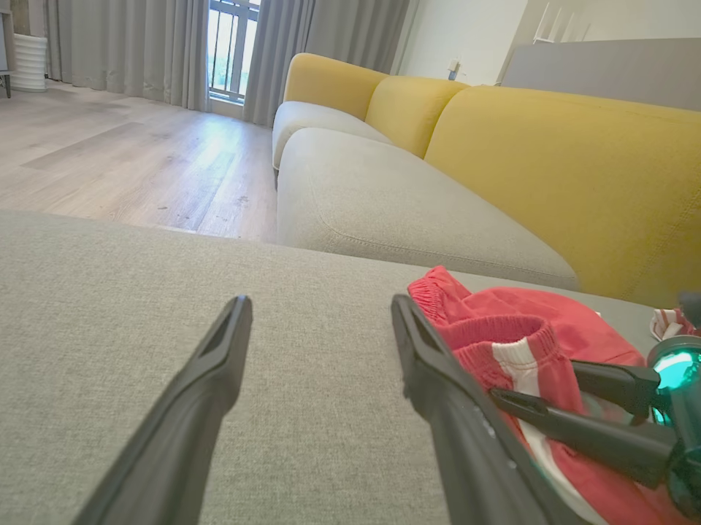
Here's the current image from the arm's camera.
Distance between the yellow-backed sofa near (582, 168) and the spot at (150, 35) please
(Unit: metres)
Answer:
3.47 meters
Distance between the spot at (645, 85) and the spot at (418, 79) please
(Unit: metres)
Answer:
1.14 meters
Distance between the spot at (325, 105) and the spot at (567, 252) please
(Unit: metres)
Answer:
2.18 meters
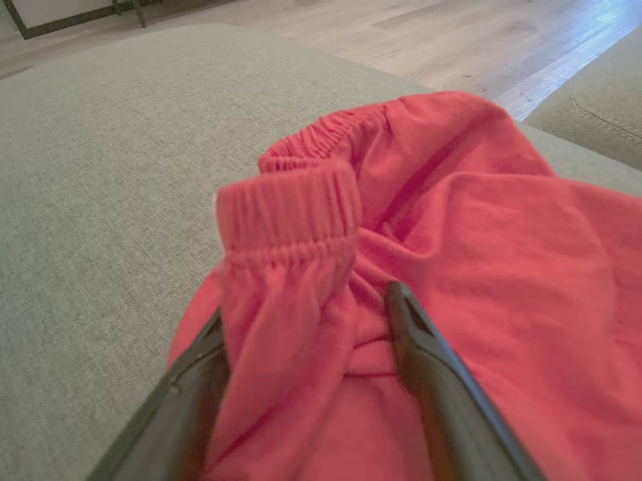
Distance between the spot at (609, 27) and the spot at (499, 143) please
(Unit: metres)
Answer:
2.10 meters
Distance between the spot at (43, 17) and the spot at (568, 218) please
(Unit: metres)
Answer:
2.17 meters
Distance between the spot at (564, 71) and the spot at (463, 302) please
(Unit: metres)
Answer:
1.47 meters
